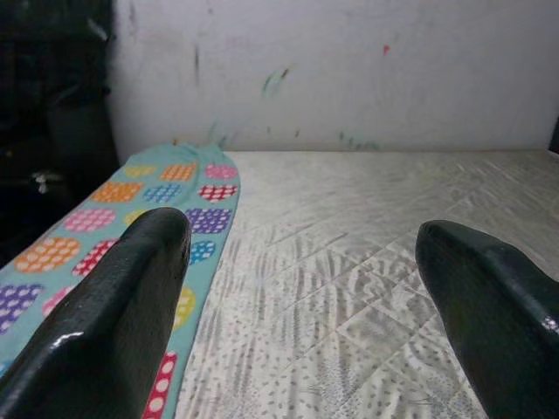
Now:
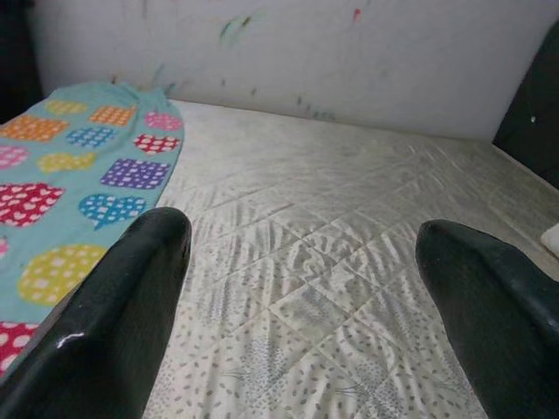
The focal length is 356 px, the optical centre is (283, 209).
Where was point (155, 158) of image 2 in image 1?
[217, 205]
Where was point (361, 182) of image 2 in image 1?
[411, 205]
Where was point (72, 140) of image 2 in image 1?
[147, 198]
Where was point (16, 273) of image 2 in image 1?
hidden
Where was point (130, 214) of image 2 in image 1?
[203, 256]
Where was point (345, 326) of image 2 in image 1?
[411, 343]
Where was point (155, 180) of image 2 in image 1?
[220, 224]
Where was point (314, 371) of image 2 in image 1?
[385, 385]
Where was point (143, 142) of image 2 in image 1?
[206, 192]
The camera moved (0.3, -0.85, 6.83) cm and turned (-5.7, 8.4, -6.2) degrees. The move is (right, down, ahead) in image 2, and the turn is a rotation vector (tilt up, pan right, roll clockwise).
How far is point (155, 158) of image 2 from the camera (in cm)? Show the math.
Same point in image 1: (217, 205)
Lens distortion: small
Corrected for the turn = (217, 205) rotated by (5.7, -8.4, 6.2) degrees = (163, 158)
Parallax in x = 163 - 155 = 8 px, too small to triangulate
Depth by eye ≈ 93.5 cm
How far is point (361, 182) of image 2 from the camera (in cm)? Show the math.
Same point in image 1: (411, 205)
Lens distortion: small
Corrected for the turn = (411, 205) rotated by (5.7, -8.4, 6.2) degrees = (357, 181)
Parallax in x = 357 - 361 = -4 px, too small to triangulate
Depth by eye ≈ 101.2 cm
